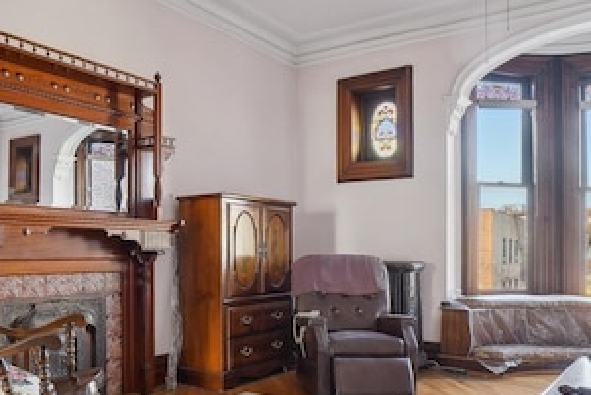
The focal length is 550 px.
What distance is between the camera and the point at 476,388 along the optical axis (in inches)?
164

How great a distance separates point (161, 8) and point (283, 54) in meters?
1.59

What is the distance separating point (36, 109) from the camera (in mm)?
3509

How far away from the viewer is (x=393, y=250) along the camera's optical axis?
5266 mm

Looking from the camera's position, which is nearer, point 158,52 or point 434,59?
point 158,52

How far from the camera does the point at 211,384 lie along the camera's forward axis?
13.6ft

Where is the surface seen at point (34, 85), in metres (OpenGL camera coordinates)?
(-1.62, 0.68, -3.51)

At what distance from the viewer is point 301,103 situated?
5.95 m

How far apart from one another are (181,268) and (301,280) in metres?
0.98

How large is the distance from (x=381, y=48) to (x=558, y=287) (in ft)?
9.69

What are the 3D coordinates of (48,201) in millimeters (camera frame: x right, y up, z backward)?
(-1552, -37, -3477)

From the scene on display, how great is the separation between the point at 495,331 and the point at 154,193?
3.24 metres

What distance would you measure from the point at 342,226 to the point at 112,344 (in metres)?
2.55

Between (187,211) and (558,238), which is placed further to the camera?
(558,238)

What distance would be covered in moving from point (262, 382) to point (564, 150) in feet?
12.3

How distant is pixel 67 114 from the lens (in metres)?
3.68

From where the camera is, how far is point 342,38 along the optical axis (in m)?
5.66

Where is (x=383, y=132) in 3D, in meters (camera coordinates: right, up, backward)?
(0.88, 0.62, -5.55)

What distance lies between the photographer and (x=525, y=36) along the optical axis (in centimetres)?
486

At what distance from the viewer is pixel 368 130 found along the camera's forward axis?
567 cm
